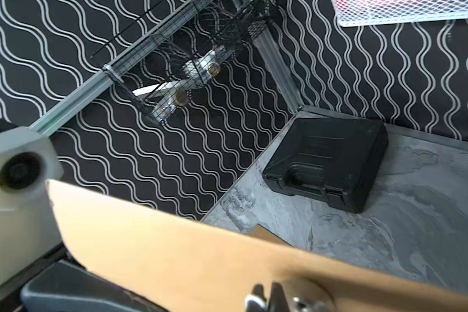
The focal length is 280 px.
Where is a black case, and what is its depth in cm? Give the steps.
Location: (327, 158)
Edges: (280, 143), (377, 170)
Apparent size = √((377 − 280)² + (170 − 143)²) = 101 px
True size ≈ 23.0 cm
Distance from the camera = focal length × true size ÷ apparent size = 280 × 23.0 ÷ 101 = 63.8 cm
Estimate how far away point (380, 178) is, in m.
0.57
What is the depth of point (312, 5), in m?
0.62
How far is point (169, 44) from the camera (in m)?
0.65
